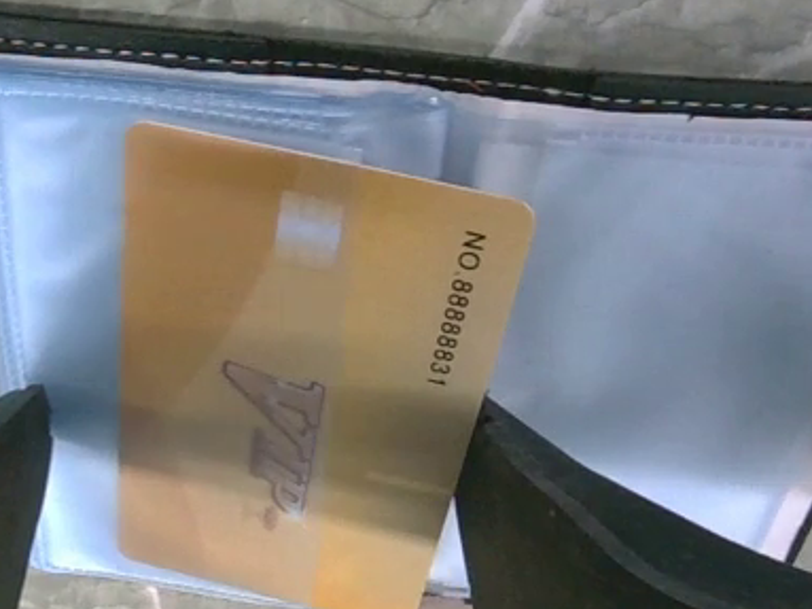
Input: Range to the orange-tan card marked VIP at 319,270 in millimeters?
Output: Close to 122 mm.
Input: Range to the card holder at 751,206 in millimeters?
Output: Close to 136 mm.
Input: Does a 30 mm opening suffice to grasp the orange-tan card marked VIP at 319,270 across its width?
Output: no
